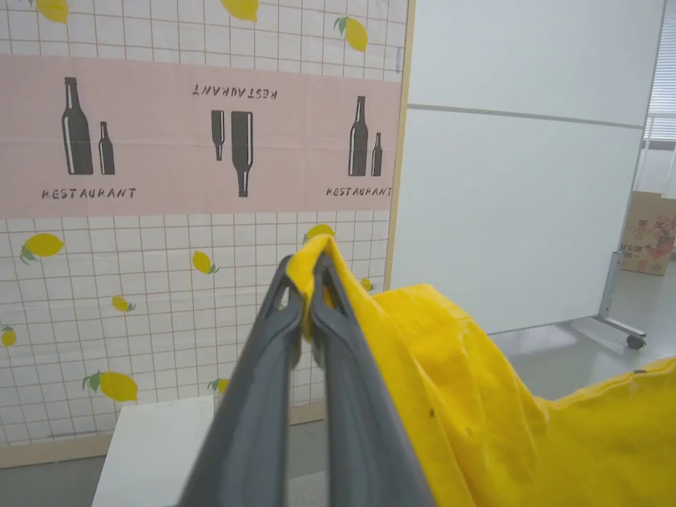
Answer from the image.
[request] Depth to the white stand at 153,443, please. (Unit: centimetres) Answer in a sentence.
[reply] By my estimate, the white stand at 153,443 is 70.3 cm from the camera.
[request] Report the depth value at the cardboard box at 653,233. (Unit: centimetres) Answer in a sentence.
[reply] Looking through the camera, the cardboard box at 653,233 is about 252.0 cm away.
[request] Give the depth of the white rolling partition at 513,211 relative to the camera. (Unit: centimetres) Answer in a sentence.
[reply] In this image, the depth of the white rolling partition at 513,211 is roughly 125.9 cm.
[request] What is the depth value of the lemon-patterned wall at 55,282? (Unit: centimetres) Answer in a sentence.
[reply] The camera depth at the lemon-patterned wall at 55,282 is 64.8 cm.
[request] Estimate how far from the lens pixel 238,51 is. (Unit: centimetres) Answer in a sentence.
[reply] Measured from the camera, pixel 238,51 is 65.7 cm away.
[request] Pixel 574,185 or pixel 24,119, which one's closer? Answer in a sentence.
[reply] Between pixel 24,119 and pixel 574,185, the one that comes first in depth is pixel 24,119.
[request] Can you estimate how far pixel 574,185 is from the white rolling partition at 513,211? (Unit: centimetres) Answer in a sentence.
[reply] Measured point to point, the white rolling partition at 513,211 and pixel 574,185 are 28.2 cm apart.
